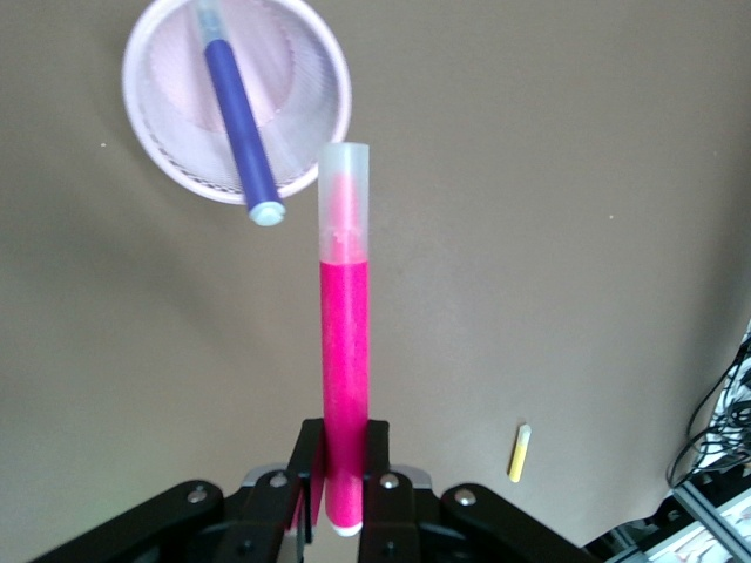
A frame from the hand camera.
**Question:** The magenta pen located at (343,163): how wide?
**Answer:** 1.4 centimeters, roughly.

